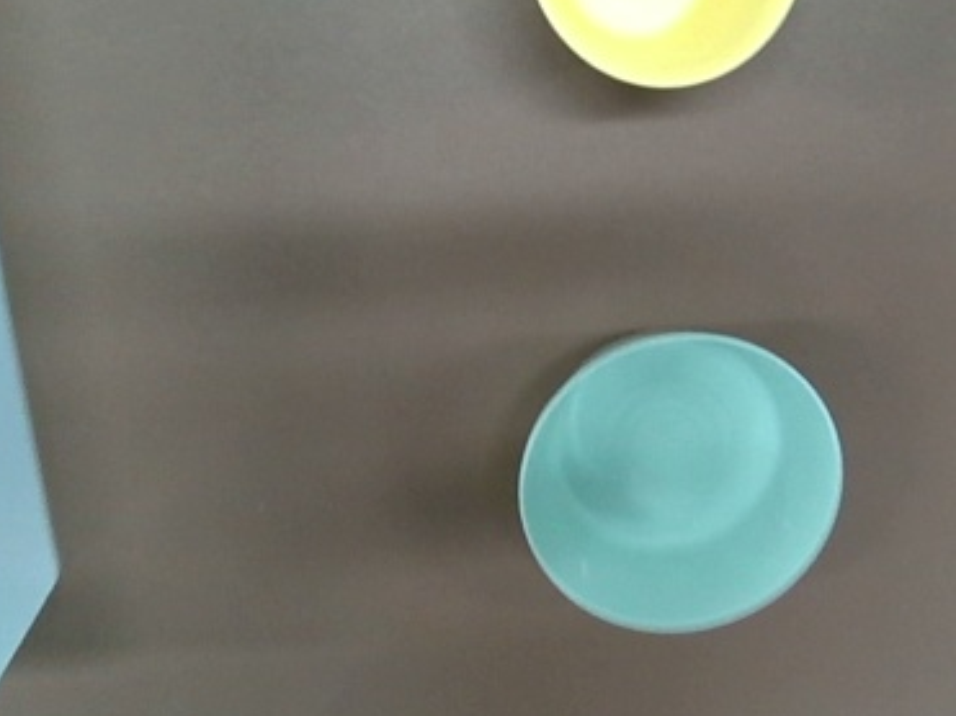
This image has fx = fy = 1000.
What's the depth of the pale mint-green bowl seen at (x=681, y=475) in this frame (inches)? Approx. 16.6 in.
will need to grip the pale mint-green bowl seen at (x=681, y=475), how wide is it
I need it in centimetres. Approx. 12.4 cm.
